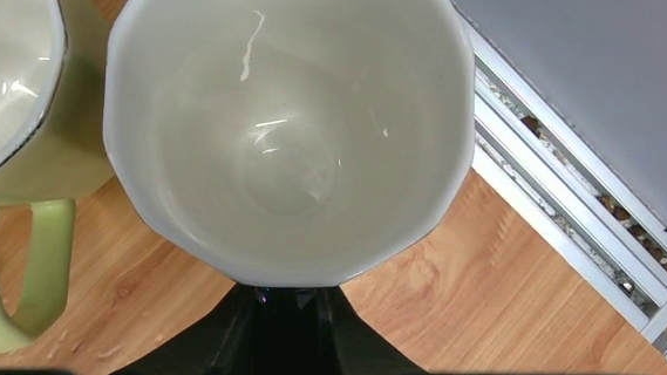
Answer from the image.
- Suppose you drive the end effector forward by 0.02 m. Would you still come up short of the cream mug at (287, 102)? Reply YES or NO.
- YES
